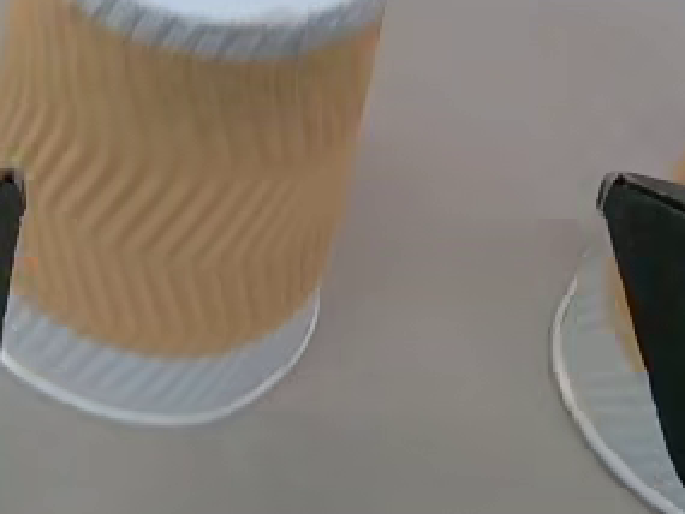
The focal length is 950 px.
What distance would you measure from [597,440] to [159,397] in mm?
87

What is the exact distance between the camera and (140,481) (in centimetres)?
16.7

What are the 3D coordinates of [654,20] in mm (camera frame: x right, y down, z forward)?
(97, -74, 301)

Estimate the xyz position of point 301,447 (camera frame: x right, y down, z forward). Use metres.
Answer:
(-0.008, 0.035, 0.180)

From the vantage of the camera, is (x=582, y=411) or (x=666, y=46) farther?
(x=666, y=46)

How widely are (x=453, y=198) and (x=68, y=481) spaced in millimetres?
111

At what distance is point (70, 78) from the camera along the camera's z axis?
0.408ft

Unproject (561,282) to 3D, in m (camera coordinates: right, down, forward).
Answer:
(0.049, 0.005, 0.222)

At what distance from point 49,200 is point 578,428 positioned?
0.116 m

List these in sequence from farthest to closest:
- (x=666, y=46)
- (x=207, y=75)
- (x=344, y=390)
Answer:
(x=666, y=46), (x=344, y=390), (x=207, y=75)

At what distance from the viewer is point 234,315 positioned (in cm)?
16.0

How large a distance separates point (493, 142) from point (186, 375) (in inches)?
4.43

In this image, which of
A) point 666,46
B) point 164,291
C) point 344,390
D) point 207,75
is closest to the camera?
point 207,75

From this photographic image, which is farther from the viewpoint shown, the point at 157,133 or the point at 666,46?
the point at 666,46

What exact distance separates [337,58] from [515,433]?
0.095m

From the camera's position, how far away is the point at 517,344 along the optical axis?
0.208 m

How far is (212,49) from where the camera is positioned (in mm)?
118

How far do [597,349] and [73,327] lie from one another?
0.373 ft

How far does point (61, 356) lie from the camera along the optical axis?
0.164 meters

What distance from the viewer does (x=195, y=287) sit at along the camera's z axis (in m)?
0.150

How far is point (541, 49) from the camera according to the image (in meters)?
0.275

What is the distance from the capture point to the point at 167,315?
154 millimetres

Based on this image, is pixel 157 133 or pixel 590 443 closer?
pixel 157 133
